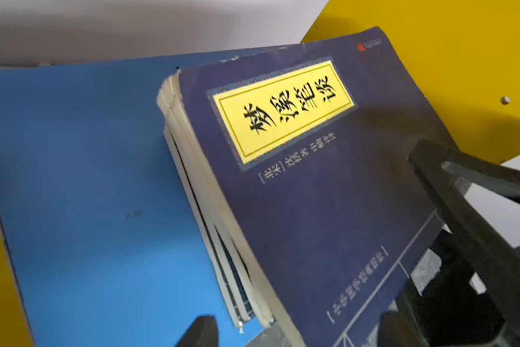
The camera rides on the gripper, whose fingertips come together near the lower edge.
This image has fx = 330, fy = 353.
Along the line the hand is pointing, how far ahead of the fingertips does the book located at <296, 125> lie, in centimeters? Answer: About 10.0 cm
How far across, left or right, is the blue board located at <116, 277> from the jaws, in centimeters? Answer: Left 9.3 cm
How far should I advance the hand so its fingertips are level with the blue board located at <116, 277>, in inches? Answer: About 2.7 in
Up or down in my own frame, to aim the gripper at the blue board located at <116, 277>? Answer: Down
